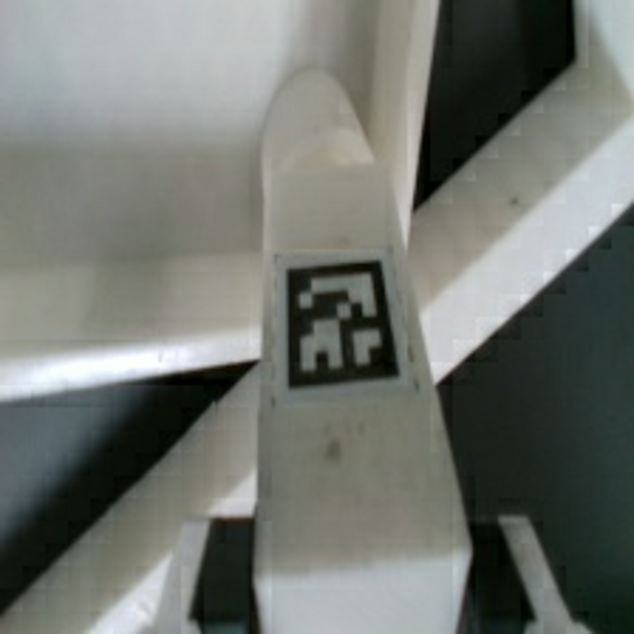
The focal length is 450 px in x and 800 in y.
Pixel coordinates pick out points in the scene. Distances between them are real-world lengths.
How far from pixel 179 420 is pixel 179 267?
0.142ft

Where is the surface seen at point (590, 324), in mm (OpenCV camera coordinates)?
(126, 3, 210)

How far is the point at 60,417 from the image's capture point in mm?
164

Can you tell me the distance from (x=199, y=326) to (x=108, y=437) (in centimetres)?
5.8

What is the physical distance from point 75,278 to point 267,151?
0.211 ft

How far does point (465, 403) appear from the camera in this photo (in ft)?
0.685

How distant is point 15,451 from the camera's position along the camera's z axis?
0.164 metres

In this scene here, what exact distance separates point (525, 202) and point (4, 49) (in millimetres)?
155

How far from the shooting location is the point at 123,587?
16.0cm

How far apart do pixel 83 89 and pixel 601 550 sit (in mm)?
307

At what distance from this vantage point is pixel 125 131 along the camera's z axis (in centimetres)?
13.3

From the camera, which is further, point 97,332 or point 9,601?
point 9,601

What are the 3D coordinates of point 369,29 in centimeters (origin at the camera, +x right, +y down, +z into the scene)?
(1.5, -4.9, 13.9)

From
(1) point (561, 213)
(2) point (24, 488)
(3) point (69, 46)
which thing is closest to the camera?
(3) point (69, 46)

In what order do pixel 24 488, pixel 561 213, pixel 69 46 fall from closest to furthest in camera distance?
1. pixel 69 46
2. pixel 561 213
3. pixel 24 488

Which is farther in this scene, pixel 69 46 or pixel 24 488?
pixel 24 488

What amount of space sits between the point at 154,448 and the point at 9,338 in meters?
0.061

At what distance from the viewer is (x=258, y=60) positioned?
13.4cm

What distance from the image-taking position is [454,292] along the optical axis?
147 mm

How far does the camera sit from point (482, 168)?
0.525 feet

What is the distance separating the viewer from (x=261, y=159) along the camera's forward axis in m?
0.144

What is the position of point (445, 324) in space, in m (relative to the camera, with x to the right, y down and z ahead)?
(0.042, 0.002, 0.150)
